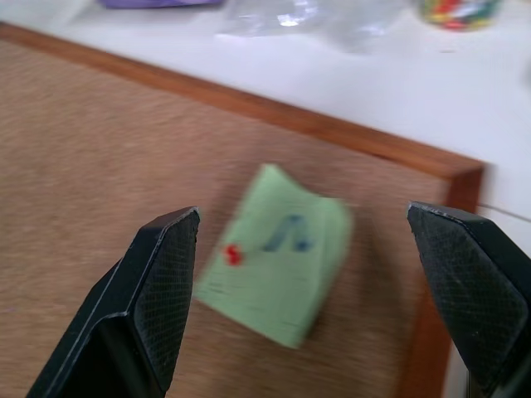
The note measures 2.2 inches across.
